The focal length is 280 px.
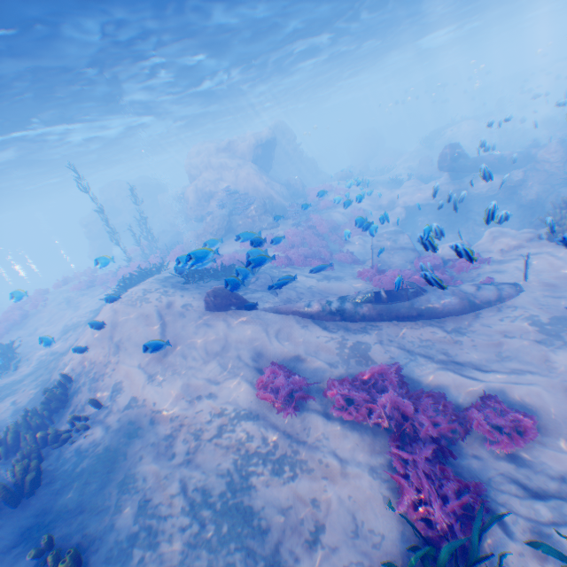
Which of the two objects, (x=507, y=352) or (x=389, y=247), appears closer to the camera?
(x=507, y=352)

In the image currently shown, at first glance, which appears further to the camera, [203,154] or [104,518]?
[203,154]

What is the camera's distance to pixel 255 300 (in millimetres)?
10625

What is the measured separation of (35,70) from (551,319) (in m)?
21.6

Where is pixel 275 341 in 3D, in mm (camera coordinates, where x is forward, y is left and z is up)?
(8820, 262, -1805)

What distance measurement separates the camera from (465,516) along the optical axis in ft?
14.9

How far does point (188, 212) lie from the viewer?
83.3 feet

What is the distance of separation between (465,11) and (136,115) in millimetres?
31291

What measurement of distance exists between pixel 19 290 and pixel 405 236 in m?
15.5

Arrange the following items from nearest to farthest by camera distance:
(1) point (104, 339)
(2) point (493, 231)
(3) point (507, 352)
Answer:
1. (3) point (507, 352)
2. (1) point (104, 339)
3. (2) point (493, 231)

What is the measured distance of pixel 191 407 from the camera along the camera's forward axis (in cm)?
736

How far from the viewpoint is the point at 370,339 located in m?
8.74

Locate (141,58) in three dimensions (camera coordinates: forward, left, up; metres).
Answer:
(14.65, 7.35, 11.60)

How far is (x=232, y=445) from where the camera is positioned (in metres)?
6.37

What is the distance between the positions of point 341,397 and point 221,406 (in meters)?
3.03

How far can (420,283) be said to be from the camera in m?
10.8

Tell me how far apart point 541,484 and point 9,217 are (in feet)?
281

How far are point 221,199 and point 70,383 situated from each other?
54.1ft

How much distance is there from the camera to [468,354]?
7641 mm

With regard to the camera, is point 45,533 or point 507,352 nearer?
point 45,533

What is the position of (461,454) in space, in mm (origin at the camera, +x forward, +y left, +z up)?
(5516, -3456, -3335)

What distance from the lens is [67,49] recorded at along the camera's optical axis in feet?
38.8

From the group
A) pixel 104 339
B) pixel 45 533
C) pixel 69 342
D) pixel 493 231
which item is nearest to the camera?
pixel 45 533
